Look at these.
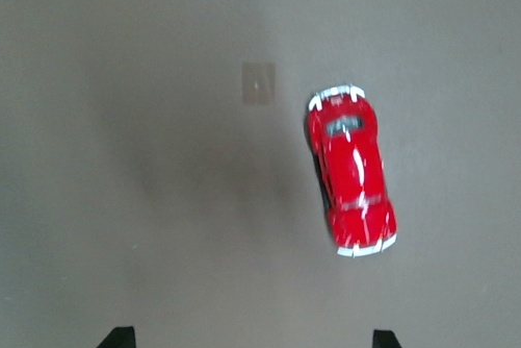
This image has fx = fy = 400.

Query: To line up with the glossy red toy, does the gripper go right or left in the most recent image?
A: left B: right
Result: B
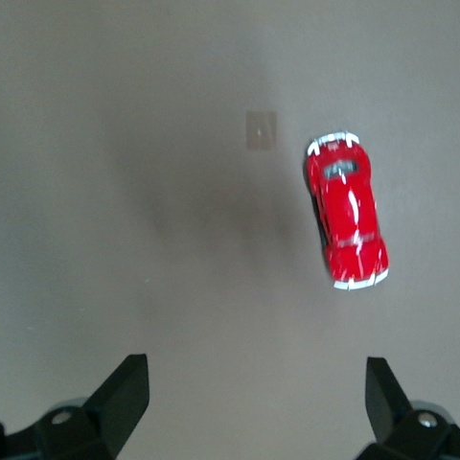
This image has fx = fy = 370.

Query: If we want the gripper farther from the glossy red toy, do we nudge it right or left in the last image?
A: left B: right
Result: A
